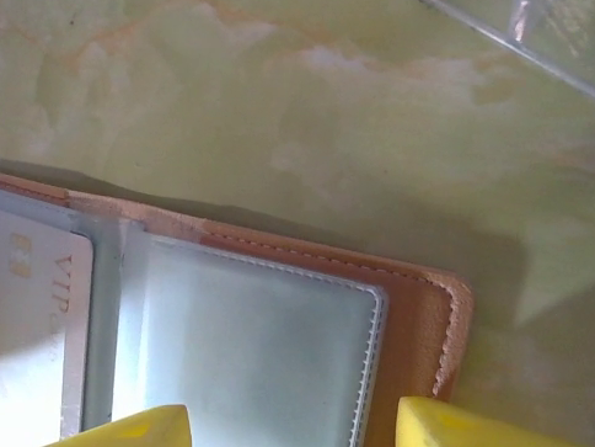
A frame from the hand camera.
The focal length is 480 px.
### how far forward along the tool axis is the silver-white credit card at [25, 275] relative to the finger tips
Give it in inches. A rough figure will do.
2 inches.

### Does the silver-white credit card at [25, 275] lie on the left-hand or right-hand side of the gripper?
Left.

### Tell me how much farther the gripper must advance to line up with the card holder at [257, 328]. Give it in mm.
21 millimeters.

